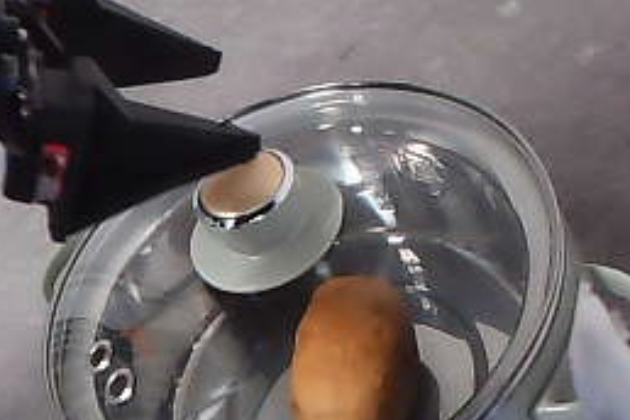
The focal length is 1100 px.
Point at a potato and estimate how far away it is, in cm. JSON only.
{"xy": [355, 372], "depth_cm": 47.3}
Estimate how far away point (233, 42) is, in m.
0.884
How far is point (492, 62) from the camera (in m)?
0.740
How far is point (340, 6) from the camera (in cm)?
85.7
